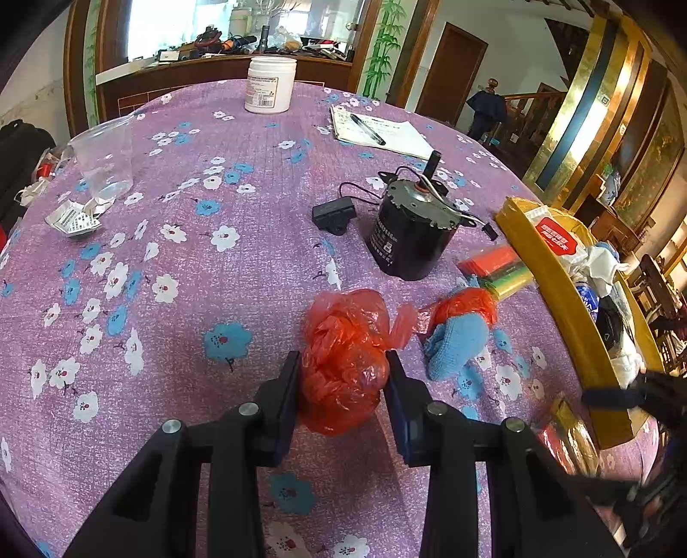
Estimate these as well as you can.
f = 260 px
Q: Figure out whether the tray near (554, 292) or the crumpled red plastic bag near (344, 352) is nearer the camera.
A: the crumpled red plastic bag
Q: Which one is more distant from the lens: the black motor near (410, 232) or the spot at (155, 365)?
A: the black motor near (410, 232)
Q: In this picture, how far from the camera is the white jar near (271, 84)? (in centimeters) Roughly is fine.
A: roughly 34 cm
